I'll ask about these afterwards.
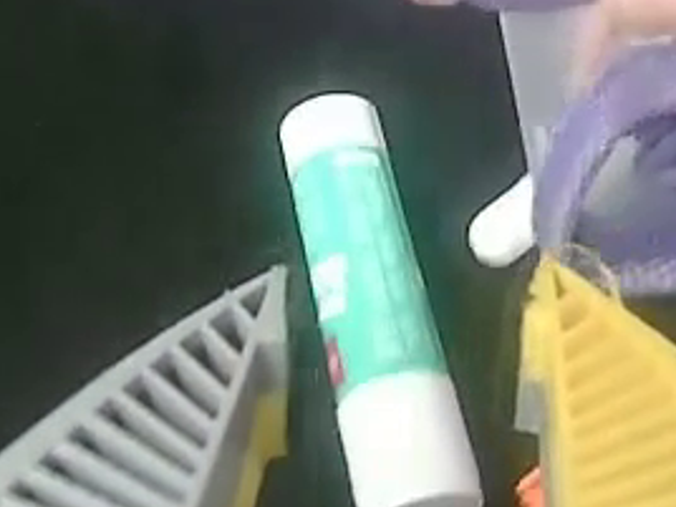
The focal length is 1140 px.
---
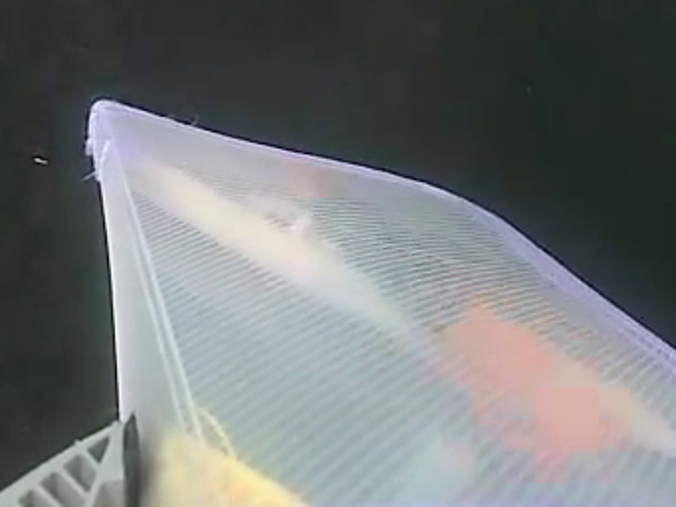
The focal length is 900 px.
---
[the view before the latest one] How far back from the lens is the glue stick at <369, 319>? approximately 0.202 m
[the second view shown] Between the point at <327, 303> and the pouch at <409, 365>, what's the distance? approximately 0.025 m
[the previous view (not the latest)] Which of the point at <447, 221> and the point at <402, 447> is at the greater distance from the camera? the point at <447, 221>
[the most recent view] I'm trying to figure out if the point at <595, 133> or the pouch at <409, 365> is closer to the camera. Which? the pouch at <409, 365>
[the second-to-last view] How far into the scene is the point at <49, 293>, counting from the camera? approximately 0.232 m
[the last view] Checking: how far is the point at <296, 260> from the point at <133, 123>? approximately 0.072 m
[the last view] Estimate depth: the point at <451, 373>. approximately 0.217 m
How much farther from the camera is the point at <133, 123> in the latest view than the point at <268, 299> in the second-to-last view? 0.142 m
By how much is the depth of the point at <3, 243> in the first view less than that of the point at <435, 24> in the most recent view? 0.065 m
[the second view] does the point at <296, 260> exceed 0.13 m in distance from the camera yes
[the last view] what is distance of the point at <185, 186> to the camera approximately 0.244 m
